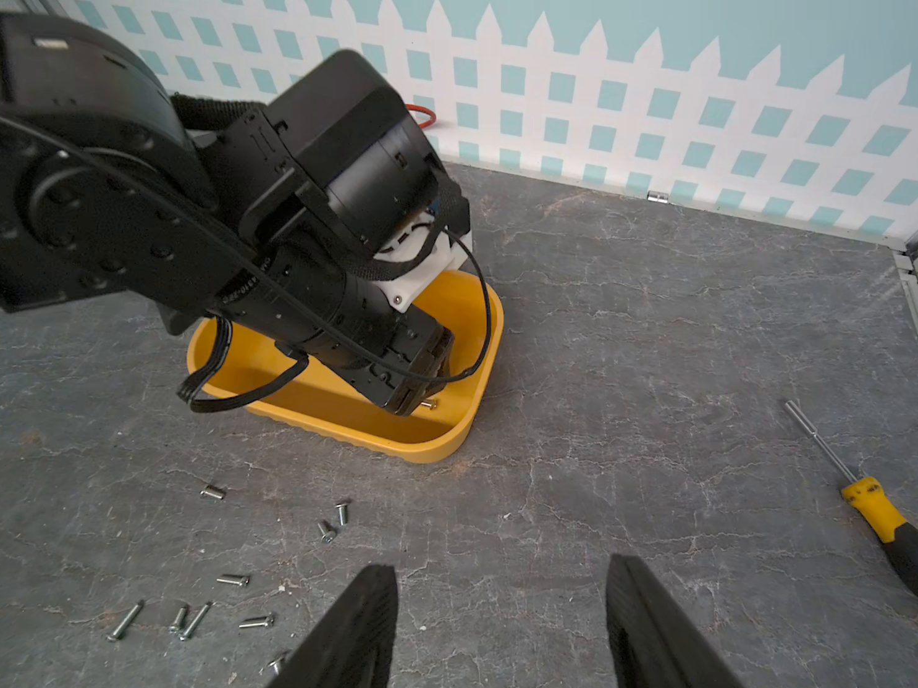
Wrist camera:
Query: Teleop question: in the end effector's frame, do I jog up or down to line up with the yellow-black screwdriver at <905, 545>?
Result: down
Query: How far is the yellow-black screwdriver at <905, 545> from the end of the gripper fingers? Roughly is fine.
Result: about 386 millimetres
